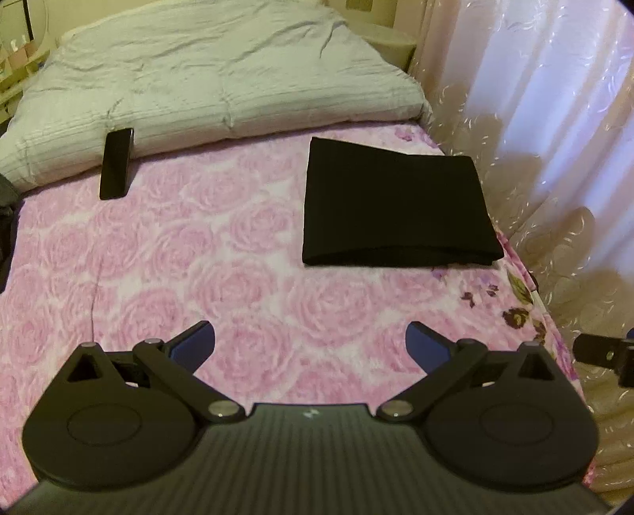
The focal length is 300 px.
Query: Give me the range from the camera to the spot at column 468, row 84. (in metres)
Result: About 1.010 meters.
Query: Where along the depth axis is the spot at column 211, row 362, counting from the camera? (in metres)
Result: About 0.405 meters.
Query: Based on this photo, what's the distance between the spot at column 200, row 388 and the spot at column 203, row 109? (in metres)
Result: About 0.625 meters.
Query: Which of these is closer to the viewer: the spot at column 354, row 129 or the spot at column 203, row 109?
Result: The spot at column 203, row 109.
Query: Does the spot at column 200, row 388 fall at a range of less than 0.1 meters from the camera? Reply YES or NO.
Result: YES.
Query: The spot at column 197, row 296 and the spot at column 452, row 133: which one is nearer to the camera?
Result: The spot at column 197, row 296.
